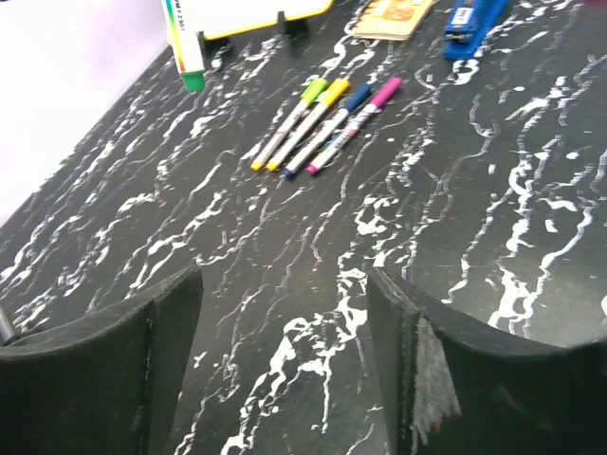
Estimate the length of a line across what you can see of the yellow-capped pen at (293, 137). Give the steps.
True size ~ 14.1 cm
Edge pixels: (266, 168), (344, 80)
Apparent size = sqrt((344 - 266)**2 + (168 - 80)**2) = 118 px
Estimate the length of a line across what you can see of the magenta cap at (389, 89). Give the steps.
True size ~ 4.0 cm
Edge pixels: (374, 104), (400, 79)
Apparent size = sqrt((400 - 374)**2 + (104 - 79)**2) = 36 px
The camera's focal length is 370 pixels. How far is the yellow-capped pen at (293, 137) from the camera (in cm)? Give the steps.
Depth = focal length * true size / apparent size = 370 * 14.1 / 118 = 44.2 cm
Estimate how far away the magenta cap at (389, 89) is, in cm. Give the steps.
Depth = focal length * true size / apparent size = 370 * 4.0 / 36 = 41.1 cm
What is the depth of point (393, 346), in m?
0.11
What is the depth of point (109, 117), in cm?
65.3
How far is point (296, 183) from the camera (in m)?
0.40
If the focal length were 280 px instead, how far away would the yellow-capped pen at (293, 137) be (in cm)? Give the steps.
Depth = focal length * true size / apparent size = 280 * 14.1 / 118 = 33.5 cm
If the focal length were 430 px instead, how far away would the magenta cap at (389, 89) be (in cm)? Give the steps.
Depth = focal length * true size / apparent size = 430 * 4.0 / 36 = 47.8 cm
